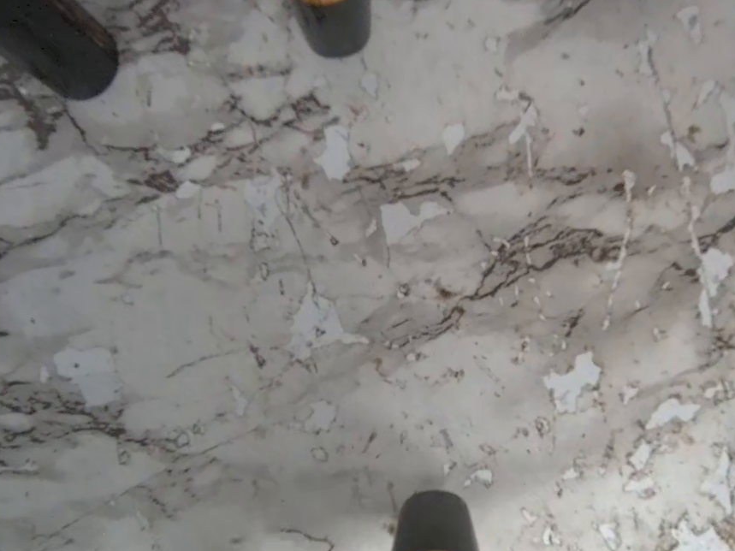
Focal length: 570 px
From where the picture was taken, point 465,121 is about 15.2 centimeters away.
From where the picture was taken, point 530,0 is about 15.3 centimeters away.
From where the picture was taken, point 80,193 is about 15.7 centimeters away.
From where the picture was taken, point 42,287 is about 15.6 centimeters away.
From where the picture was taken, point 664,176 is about 14.8 centimeters away.
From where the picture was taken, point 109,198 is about 15.7 centimeters away.
